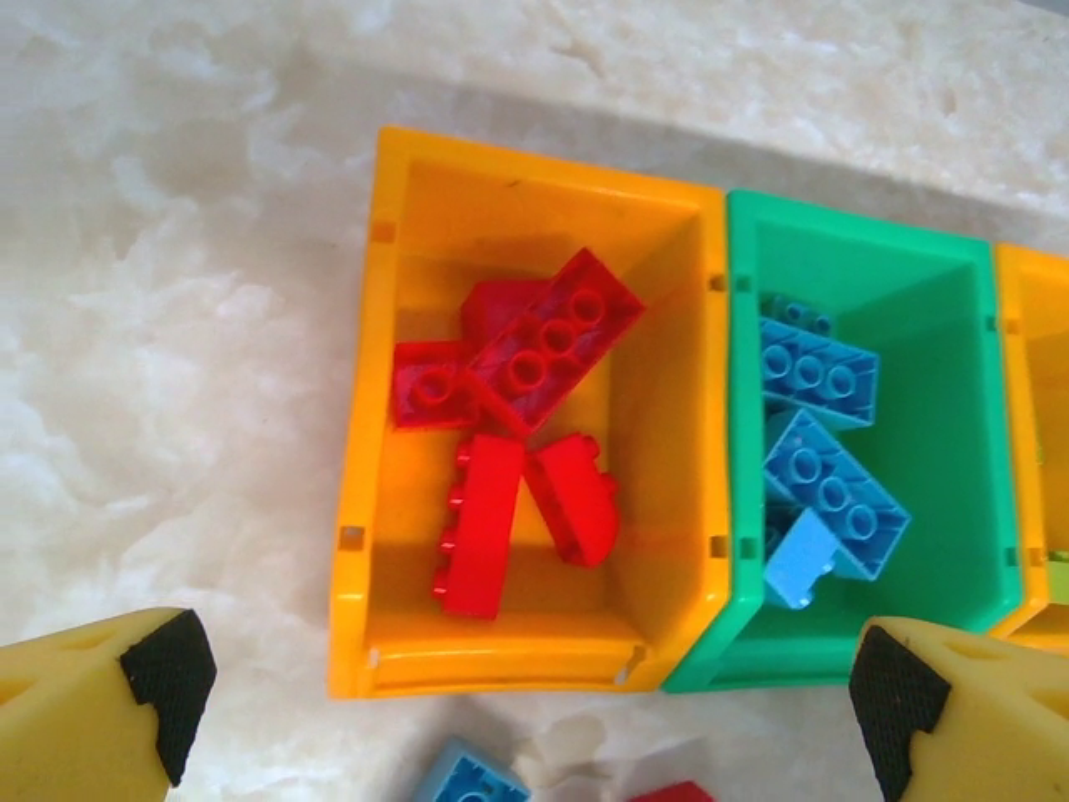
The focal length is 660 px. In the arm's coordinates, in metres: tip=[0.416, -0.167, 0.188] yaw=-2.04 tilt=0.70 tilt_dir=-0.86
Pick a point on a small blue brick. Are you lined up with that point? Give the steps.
Small blue brick: at (465, 776)
Spot straight below the gripper: (391, 569)
Offset right in the picture ≈ 0.028 m
Offset up in the picture ≈ -0.072 m
Picture right, in the arm's axes = (cos(yaw), sin(yaw)) = (cos(-2.04), sin(-2.04)) = (-0.452, -0.892)
Picture up, in the arm's axes = (-sin(yaw), cos(yaw)) = (0.892, -0.452)
Move = offset right × picture right + offset up × picture up = 0.028 × (-0.452, -0.892) + (-0.072) × (0.892, -0.452) = (-0.077, 0.008) m
New position = tip + move = (0.416, -0.167) + (-0.077, 0.008) = (0.339, -0.159) m
Length of the move = √((-0.077)² + 0.008²) = 0.077 m
Lined up (within 0.02 m)? 0.077 ≥ 0.02, so no
